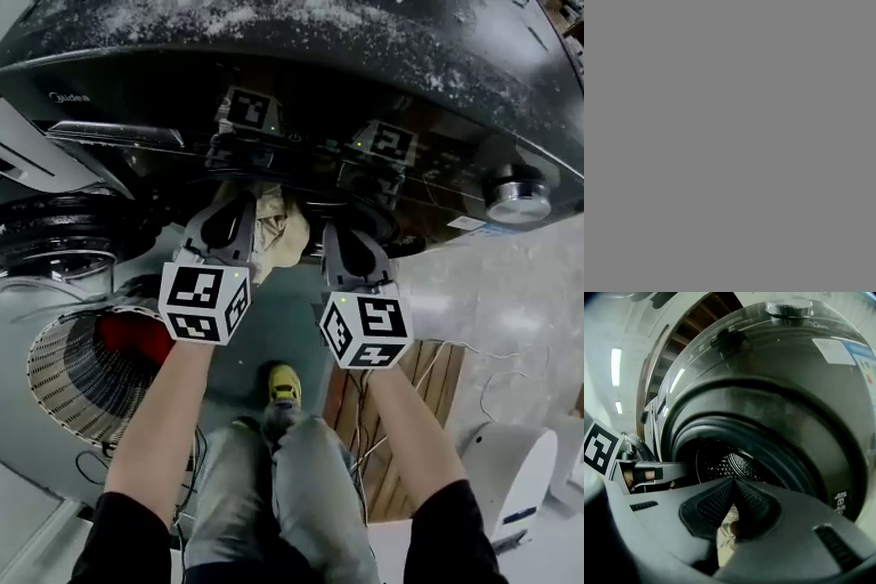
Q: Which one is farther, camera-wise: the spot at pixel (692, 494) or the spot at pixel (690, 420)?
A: spot at pixel (690, 420)
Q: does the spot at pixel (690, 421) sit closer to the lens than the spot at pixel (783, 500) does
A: no
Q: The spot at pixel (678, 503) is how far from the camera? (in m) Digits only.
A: 0.050
